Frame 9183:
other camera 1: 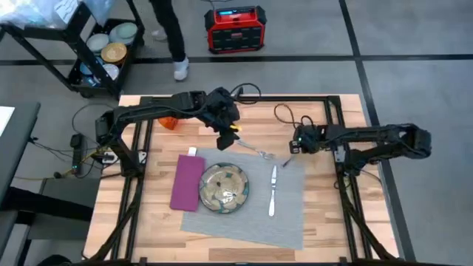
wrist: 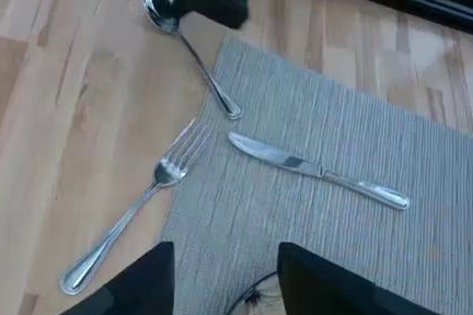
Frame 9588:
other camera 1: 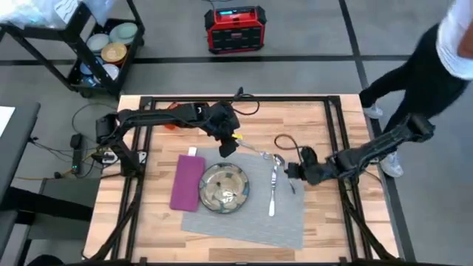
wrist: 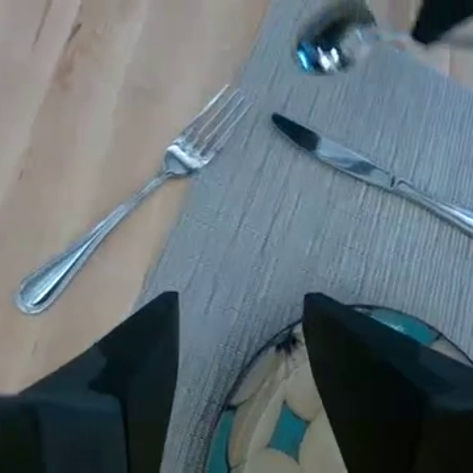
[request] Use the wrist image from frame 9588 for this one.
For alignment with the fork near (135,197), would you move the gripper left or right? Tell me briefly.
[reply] I'd say left.
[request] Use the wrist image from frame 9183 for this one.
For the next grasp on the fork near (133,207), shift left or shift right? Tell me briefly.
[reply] Going by the photo, left.
